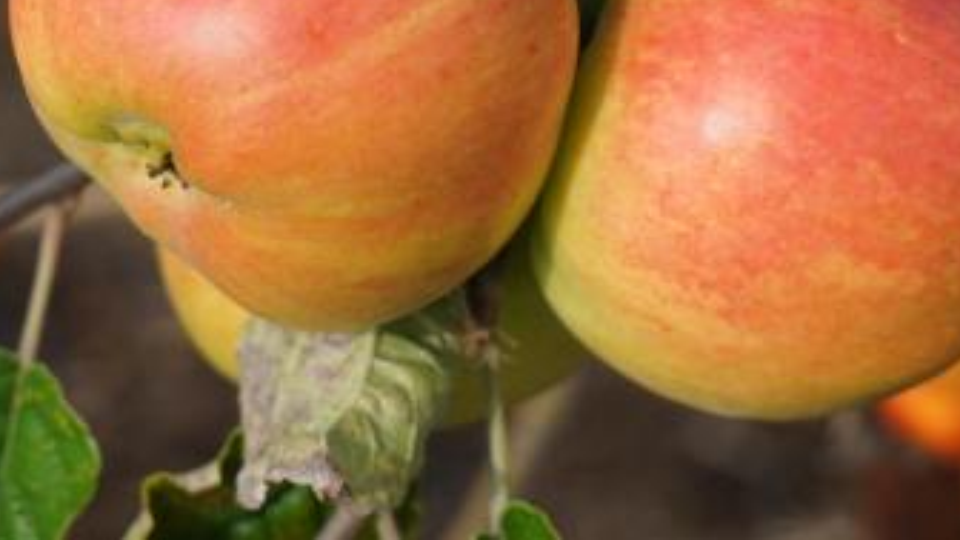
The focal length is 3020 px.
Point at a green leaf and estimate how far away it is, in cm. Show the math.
Pixel: (344, 404)
Opposite edges: (247, 452), (458, 350)
Apparent span = sqrt((458 - 247)^2 + (452 - 350)^2) = 234 px
True span: about 3.2 cm
Distance = focal length * true span / apparent span = 3020 * 3.2 / 234 = 41.3 cm
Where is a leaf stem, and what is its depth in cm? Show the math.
Pixel: (498, 447)
Opposite edges: (495, 350), (498, 535)
Apparent span = sqrt((498 - 495)^2 + (535 - 350)^2) = 185 px
True span: about 2.6 cm
Distance = focal length * true span / apparent span = 3020 * 2.6 / 185 = 42.4 cm
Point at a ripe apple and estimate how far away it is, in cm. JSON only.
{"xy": [298, 32], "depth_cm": 36.7}
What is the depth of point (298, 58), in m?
0.368
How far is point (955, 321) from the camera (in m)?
0.394
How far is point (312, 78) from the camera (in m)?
0.368
